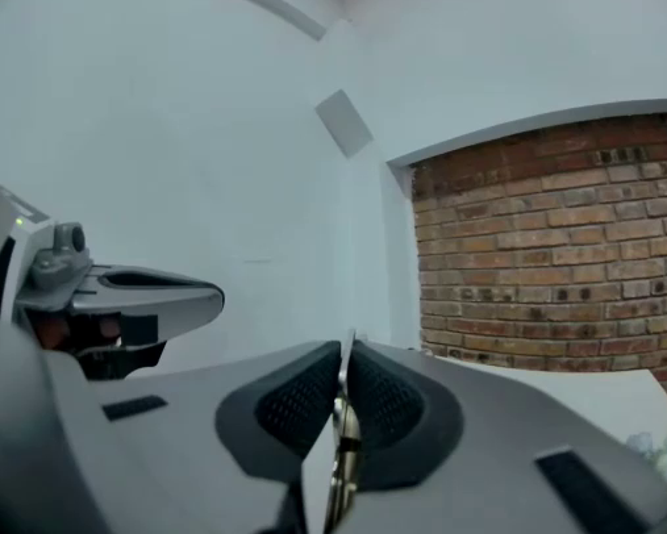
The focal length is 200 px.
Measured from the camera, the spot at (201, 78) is thirty-five centimetres away.
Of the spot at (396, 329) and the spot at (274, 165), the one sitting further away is the spot at (396, 329).
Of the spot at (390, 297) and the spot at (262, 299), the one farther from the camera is the spot at (390, 297).
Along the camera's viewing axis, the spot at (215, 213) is forty-two centimetres out.
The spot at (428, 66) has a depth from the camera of forty-six centimetres.
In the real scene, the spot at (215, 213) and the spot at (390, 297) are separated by fifty-seven centimetres, point to point.
